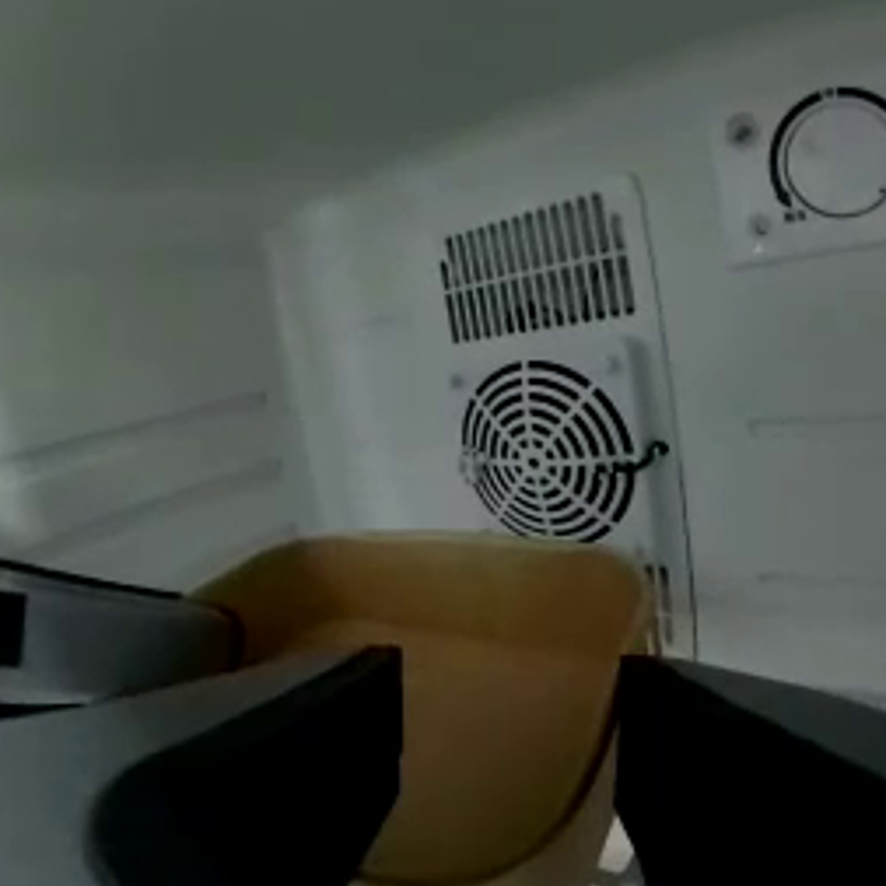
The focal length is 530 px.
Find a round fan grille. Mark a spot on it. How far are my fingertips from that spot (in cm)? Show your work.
Where the fingertips would meet: at (470, 648), depth ~ 10.7 cm
Round fan grille: at (558, 435), depth ~ 20.1 cm
Forward = object depth - fingertip depth = 20.1 - 10.7 = 9.4 cm
Right of the fingertips ~ 2.8 cm
Down from the fingertips ~ -3.9 cm
Total distance = sqrt(forward**2 + right**2 + down**2) = sqrt(9.4**2 + 2.8**2 + (-3.9)**2) = 10.6 cm
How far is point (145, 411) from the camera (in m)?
0.238
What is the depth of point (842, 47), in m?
0.127
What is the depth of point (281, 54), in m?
0.131
